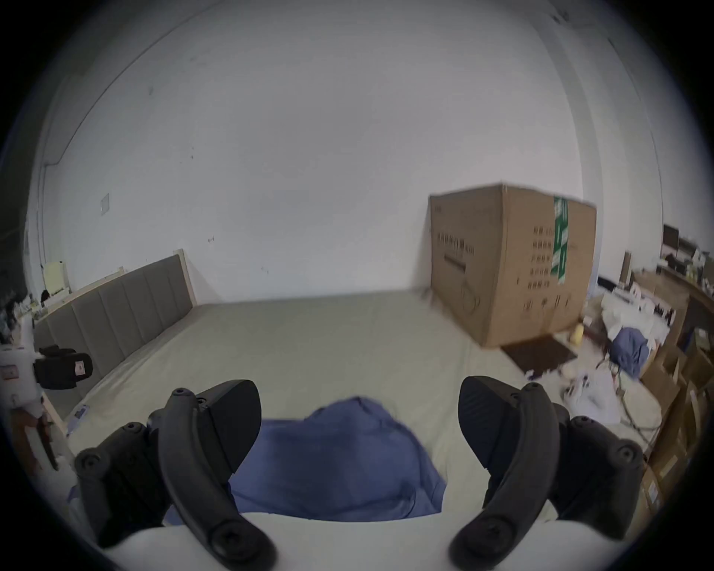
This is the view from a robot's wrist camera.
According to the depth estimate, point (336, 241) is 107.8 centimeters from the camera.
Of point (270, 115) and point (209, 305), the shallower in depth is point (270, 115).
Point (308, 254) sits 109.8 centimeters from the camera.
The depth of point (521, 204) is 43.2 centimeters.
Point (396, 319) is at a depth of 83.2 centimeters.
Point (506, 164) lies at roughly 90.1 centimeters from the camera.
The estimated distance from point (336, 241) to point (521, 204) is 84.8 centimeters.
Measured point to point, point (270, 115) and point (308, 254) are 82.1 centimeters apart.
